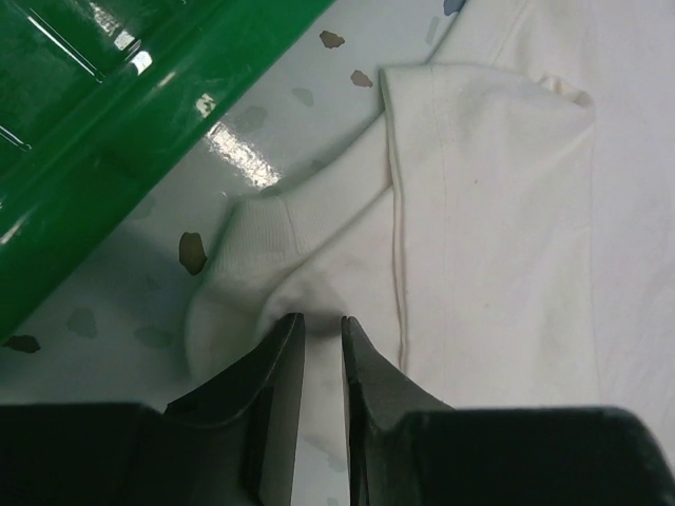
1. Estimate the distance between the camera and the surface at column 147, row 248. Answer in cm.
~12.2 centimetres
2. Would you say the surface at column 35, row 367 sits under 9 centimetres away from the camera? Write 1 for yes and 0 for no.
0
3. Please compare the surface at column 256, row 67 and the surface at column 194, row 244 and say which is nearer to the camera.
The surface at column 256, row 67
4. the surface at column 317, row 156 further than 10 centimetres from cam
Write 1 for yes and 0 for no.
1
